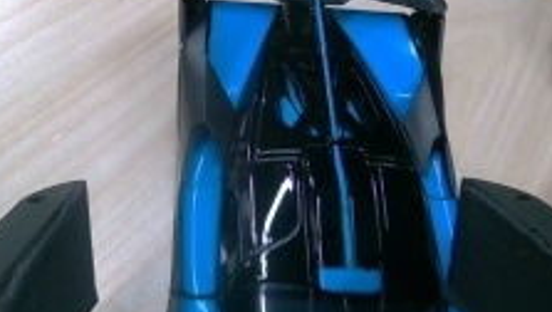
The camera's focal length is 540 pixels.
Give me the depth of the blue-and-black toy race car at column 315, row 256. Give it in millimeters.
Roughly 107 millimeters
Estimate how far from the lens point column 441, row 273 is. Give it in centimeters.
Roughly 9.9 centimeters
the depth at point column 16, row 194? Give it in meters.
Roughly 0.130 meters
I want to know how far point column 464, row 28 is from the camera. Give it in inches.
Roughly 7.6 inches
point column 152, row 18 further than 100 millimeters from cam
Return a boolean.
True
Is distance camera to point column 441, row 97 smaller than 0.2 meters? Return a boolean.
True
